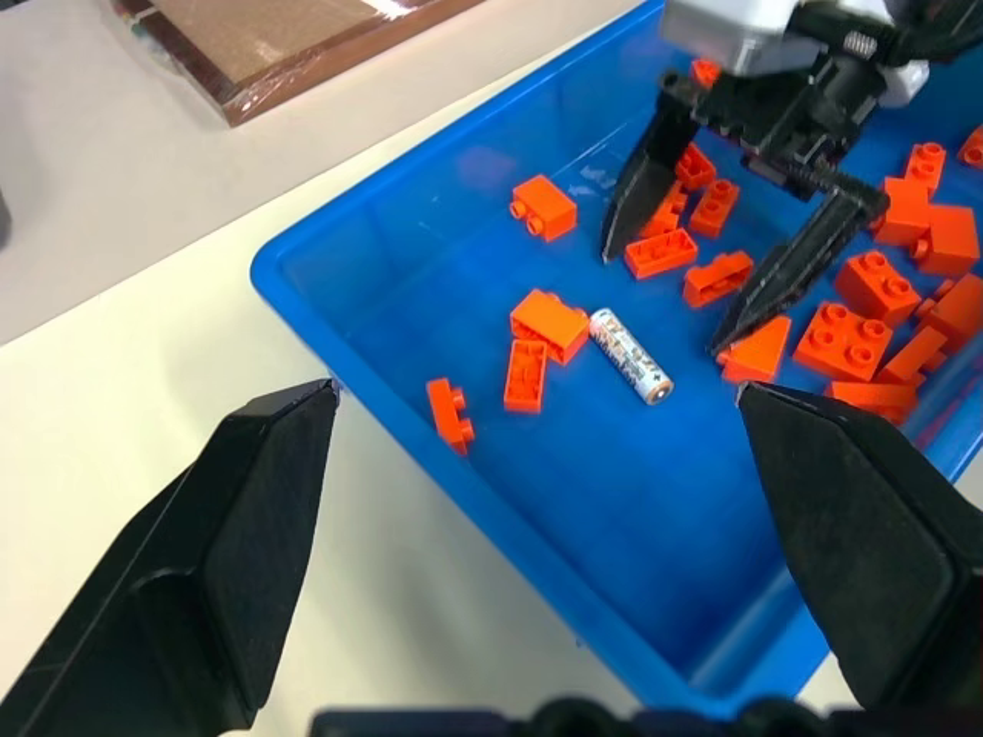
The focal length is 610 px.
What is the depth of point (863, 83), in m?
0.20
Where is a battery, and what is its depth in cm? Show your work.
Position in the image: (608, 333)
Endpoints: (594, 312), (664, 398)
Apparent size = √((664 - 594)² + (398 - 312)²) = 111 px
Real size ≈ 4.6 cm
Depth = focal length × real size / apparent size = 610 × 4.6 / 111 = 25.3 cm
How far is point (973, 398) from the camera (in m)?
0.18
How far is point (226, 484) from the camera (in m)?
0.07
